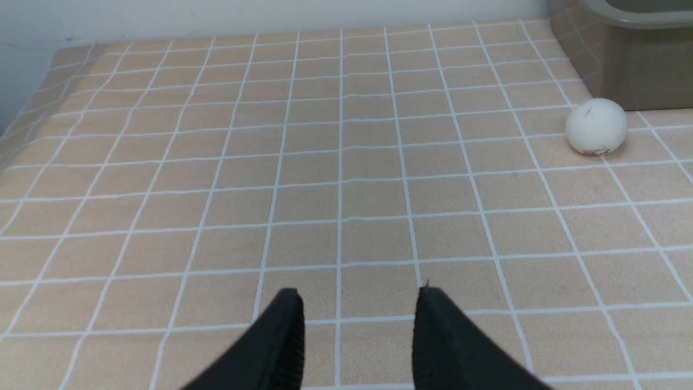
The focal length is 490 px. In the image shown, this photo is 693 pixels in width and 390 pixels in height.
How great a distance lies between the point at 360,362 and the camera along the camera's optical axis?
0.253m

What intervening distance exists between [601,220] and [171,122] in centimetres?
34.5

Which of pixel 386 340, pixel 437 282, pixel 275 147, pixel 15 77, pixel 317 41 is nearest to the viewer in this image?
pixel 386 340

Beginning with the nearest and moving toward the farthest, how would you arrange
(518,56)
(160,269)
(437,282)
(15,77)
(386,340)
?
(386,340) → (437,282) → (160,269) → (518,56) → (15,77)

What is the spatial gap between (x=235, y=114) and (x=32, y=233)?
0.180 m

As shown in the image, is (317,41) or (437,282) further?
(317,41)

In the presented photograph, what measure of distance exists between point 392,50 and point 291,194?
8.88 inches

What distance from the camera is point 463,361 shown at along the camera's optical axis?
8.1cm

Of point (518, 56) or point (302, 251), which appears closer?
point (302, 251)

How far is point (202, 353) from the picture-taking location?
26.2 centimetres

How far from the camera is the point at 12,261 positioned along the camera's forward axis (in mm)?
319

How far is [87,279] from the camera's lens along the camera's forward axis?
0.304 meters

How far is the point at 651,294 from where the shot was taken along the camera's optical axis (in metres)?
0.271

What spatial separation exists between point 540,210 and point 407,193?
8.8 cm

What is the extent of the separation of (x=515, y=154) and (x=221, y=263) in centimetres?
22.6

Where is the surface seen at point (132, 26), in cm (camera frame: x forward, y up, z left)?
(56.0, 19.9, 24.7)

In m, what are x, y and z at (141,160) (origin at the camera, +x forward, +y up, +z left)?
(0.389, 0.032, 0.164)

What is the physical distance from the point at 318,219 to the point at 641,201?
0.701ft

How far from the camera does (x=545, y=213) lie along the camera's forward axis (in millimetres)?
321

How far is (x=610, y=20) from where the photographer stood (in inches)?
12.58

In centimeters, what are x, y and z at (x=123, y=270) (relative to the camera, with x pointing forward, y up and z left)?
(30.8, -4.3, 14.1)

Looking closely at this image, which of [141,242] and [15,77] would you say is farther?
[15,77]

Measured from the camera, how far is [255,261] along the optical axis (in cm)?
30.6
